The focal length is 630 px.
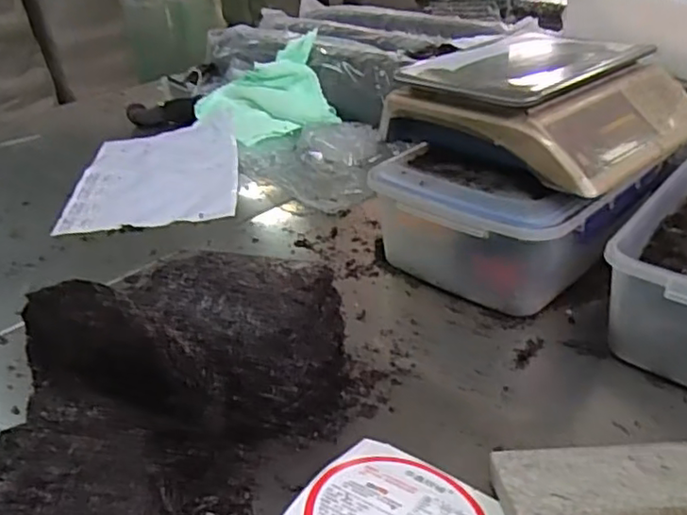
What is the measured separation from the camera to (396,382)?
2.466 feet

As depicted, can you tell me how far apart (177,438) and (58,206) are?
751 millimetres

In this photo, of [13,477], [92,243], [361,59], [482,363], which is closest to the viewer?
[13,477]

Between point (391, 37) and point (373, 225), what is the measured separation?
0.78 m

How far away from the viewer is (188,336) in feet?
2.17

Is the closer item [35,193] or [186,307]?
[186,307]

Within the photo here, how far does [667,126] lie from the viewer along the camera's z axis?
2.771ft

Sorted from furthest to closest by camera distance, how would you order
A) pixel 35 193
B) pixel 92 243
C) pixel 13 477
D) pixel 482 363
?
pixel 35 193 → pixel 92 243 → pixel 482 363 → pixel 13 477

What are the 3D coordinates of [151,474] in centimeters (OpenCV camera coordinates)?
(-16.6, 18.8, 54.4)

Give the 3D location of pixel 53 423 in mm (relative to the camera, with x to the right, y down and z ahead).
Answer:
(-270, 155, 588)

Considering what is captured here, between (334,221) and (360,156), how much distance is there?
0.24 m

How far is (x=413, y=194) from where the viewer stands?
0.84 m

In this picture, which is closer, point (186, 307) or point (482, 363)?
point (186, 307)

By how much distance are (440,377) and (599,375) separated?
0.622 ft

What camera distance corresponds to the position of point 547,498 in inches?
21.20

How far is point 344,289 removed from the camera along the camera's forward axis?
930mm

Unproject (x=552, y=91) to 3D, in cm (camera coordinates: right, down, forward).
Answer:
(26.4, -21.0, 80.0)

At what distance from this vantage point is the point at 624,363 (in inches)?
30.06

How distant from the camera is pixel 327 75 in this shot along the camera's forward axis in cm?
146.4

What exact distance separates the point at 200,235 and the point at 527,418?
2.090ft

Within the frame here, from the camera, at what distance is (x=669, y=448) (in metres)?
0.61

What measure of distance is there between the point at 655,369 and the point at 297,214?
2.113 ft

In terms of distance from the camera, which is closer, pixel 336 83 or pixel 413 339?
pixel 413 339
